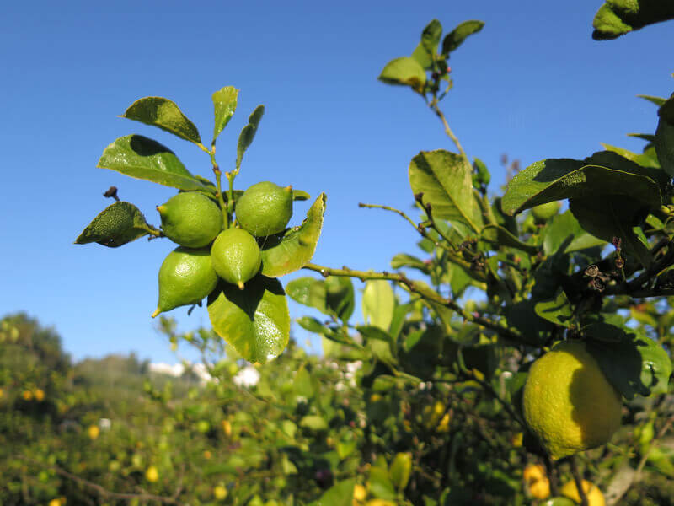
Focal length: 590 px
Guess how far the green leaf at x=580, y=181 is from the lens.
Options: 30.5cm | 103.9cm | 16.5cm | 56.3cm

30.5cm

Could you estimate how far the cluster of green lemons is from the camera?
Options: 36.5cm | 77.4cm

36.5cm

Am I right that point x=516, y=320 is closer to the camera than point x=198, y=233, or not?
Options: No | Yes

No

